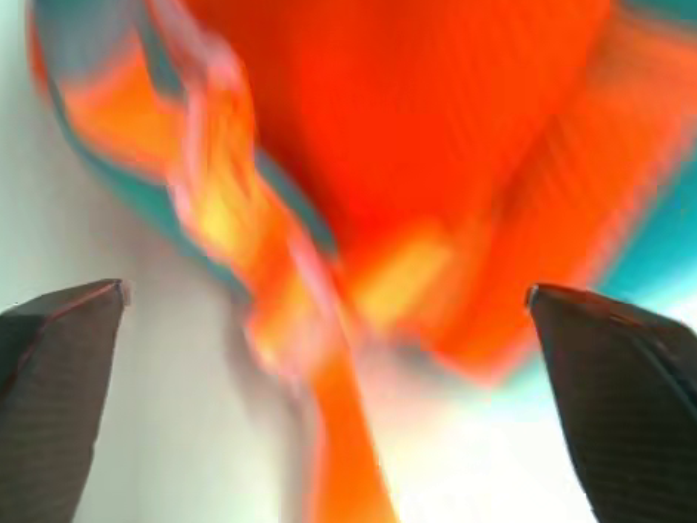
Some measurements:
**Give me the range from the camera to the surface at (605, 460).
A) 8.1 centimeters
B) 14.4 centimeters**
A) 8.1 centimeters

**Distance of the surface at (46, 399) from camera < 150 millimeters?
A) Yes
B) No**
A) Yes

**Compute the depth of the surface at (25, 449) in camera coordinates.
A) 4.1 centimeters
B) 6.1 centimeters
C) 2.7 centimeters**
B) 6.1 centimeters

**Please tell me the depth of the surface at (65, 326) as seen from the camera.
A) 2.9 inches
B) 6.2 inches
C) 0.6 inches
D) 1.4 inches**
A) 2.9 inches

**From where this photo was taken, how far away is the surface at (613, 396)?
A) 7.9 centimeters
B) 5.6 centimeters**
A) 7.9 centimeters

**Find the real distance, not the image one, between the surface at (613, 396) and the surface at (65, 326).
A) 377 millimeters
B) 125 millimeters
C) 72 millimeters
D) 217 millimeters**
C) 72 millimeters

